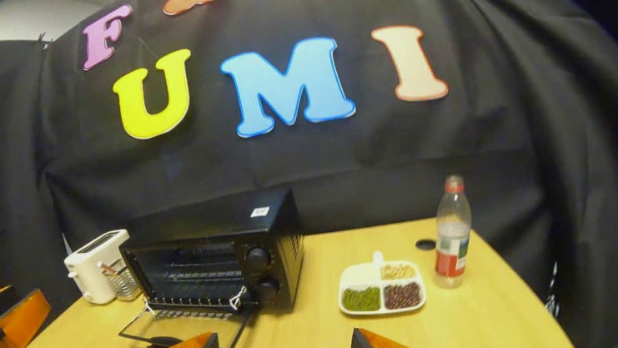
Between the point at (188, 285) and the point at (455, 280), the one that comes first in depth is the point at (455, 280).
The offset in depth of the point at (293, 37) relative to the point at (320, 319) is 309 millimeters.
The depth of the point at (338, 75) is 700 millimeters.
